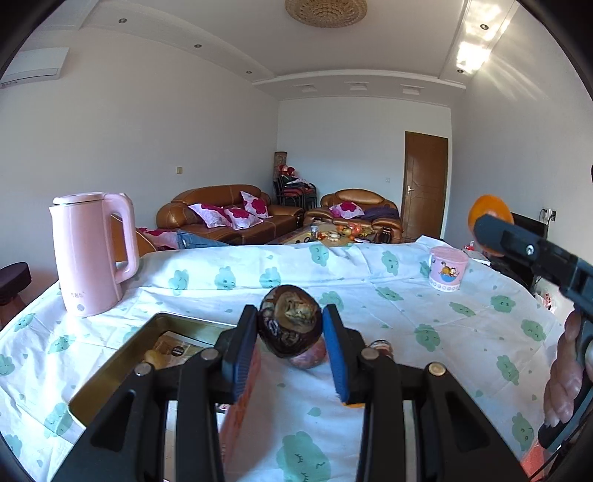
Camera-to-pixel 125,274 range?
About 35.4 centimeters
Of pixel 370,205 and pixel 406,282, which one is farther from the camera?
Pixel 370,205
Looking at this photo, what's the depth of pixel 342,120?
About 385.8 centimeters
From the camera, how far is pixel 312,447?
About 15.0 centimeters
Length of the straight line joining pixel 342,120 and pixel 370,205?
About 186.1 centimeters
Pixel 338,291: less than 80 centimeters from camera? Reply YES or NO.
YES
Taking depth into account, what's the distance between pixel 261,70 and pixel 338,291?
About 391.6 centimeters
